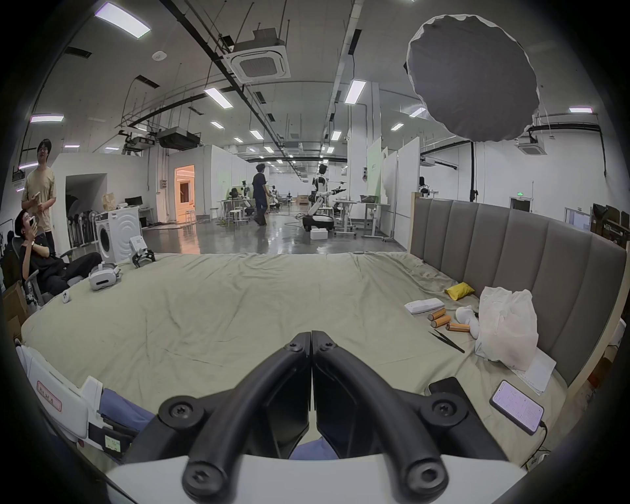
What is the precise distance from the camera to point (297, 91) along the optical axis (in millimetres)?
4878

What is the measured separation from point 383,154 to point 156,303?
4468mm

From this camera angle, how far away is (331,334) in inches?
17.14

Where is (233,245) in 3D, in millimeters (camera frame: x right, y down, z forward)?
(-1513, -122, 3253)

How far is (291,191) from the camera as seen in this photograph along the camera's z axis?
22.411 feet

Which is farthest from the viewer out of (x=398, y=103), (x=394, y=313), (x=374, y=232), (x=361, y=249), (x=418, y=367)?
(x=398, y=103)

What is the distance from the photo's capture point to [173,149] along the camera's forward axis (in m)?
5.38

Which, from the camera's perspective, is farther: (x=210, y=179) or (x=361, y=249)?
(x=210, y=179)

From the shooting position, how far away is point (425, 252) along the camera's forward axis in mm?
890

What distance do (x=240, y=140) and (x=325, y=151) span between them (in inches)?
140.63

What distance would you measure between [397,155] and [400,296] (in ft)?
10.81

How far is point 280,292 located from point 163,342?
410 mm

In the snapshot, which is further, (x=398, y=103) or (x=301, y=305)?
(x=398, y=103)

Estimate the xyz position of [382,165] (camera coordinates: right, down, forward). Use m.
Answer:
(1.370, -1.786, 3.416)

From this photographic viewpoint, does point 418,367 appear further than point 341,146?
No

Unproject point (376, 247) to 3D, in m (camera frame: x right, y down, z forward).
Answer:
(1.035, -0.078, 3.051)

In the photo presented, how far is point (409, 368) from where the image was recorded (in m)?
0.31

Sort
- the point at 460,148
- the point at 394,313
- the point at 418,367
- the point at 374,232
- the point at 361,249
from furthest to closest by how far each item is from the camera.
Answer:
the point at 460,148 → the point at 374,232 → the point at 361,249 → the point at 394,313 → the point at 418,367

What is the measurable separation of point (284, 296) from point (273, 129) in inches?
327.34

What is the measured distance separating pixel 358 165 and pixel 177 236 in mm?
5677

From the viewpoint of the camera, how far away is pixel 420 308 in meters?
0.50

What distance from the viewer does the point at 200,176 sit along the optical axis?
579.8 cm

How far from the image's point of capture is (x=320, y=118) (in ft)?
20.32
